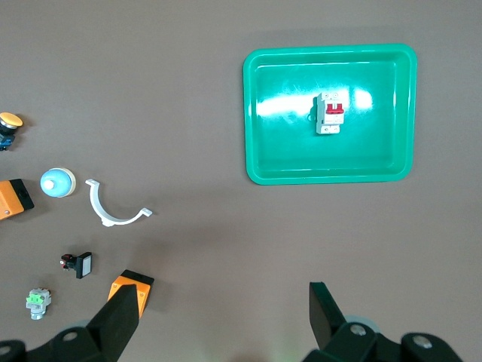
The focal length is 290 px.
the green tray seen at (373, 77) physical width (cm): 34
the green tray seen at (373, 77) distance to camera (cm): 58
